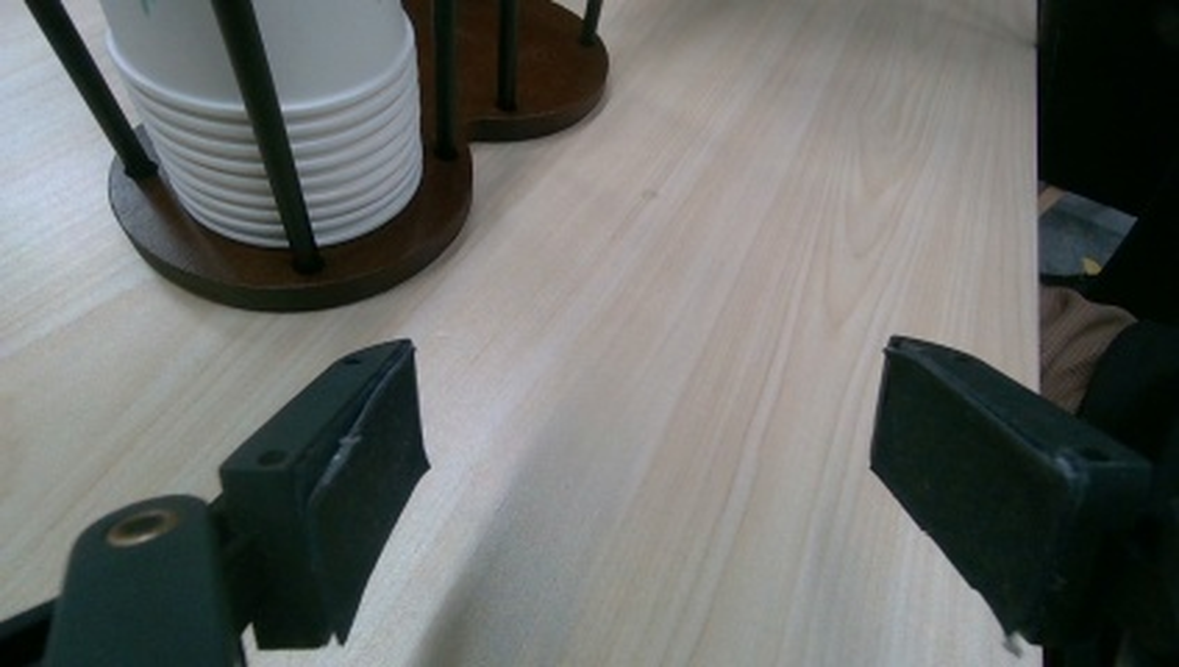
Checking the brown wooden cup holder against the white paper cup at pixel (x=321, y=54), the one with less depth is the white paper cup.
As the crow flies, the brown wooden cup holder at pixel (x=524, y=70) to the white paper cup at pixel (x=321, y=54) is 12 cm.
